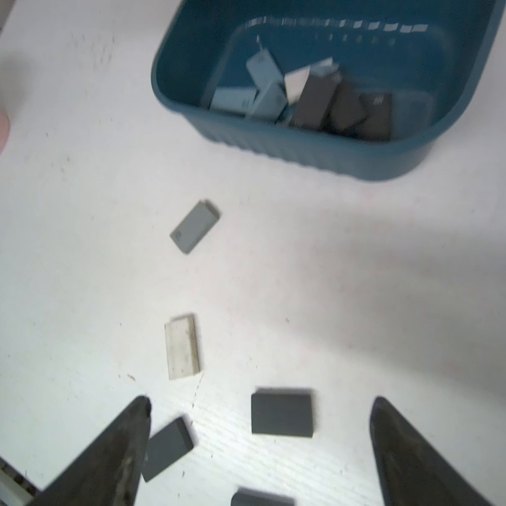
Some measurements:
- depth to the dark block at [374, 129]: 8.9 inches
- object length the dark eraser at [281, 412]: 1.8 inches
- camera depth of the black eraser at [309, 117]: 8.7 inches
